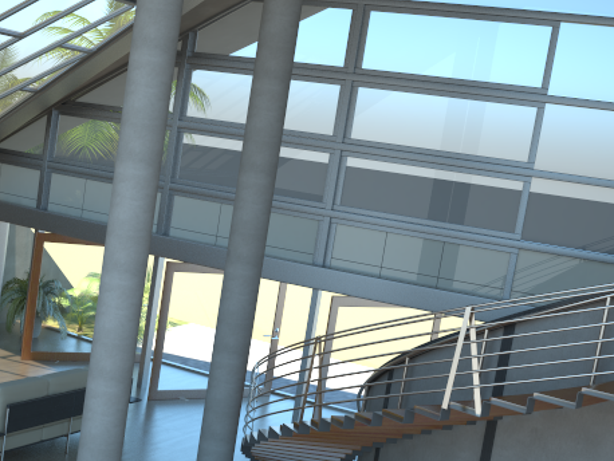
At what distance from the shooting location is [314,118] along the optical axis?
1596 cm

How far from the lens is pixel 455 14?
1523 cm

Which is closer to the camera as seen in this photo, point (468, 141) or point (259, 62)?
point (259, 62)

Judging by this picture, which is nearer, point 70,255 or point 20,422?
point 20,422

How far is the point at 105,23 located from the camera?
15.3 meters

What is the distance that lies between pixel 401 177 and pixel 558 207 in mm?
1976

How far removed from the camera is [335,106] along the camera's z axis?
52.0 feet

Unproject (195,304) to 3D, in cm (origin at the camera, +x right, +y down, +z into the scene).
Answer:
(-158, 105, 1675)

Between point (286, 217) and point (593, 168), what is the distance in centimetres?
396

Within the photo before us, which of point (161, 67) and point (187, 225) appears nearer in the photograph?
point (161, 67)

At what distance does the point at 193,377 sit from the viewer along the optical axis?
16934 mm

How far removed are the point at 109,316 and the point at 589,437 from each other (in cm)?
403

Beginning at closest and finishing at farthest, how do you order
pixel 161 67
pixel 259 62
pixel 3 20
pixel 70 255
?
pixel 161 67, pixel 259 62, pixel 3 20, pixel 70 255

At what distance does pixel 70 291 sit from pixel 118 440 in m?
8.38

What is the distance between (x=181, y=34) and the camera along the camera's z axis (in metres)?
16.8

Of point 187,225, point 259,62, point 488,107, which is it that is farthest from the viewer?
point 187,225

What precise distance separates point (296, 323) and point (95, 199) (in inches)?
362

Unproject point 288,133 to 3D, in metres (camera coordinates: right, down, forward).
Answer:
(-0.25, -1.29, 16.10)

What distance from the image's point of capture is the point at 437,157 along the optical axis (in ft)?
50.1

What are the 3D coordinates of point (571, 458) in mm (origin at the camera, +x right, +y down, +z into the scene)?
(2147, 1868, 9855)

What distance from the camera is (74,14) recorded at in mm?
14598

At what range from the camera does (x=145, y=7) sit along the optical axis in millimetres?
9662

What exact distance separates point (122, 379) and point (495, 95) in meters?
7.03
